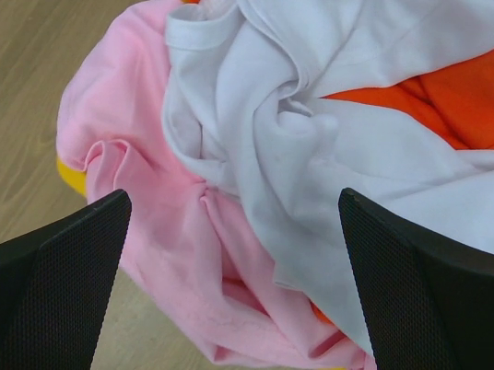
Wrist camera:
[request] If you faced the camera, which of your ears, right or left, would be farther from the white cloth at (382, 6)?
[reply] Right.
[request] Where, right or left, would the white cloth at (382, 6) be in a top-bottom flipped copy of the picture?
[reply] Right.
